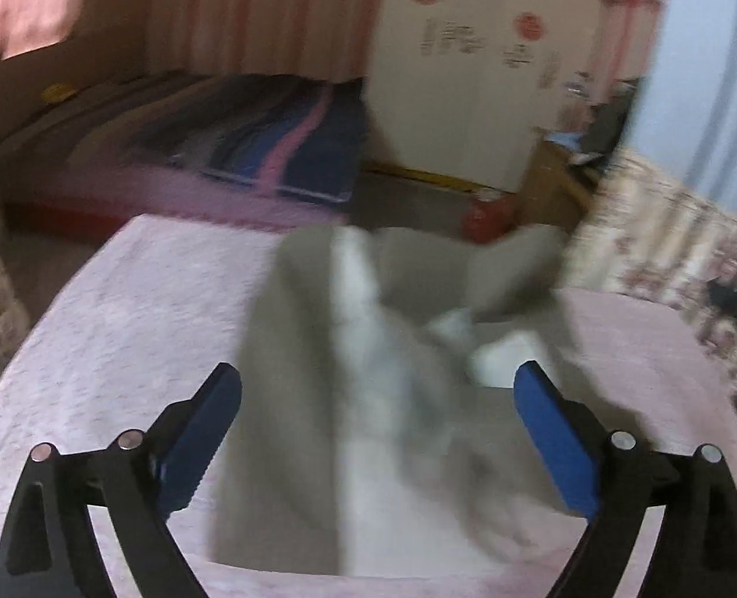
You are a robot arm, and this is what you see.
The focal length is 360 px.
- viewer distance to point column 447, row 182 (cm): 259
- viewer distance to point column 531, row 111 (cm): 217
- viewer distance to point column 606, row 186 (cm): 51
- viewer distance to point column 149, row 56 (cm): 233
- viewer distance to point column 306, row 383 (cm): 27
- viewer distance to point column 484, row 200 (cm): 196
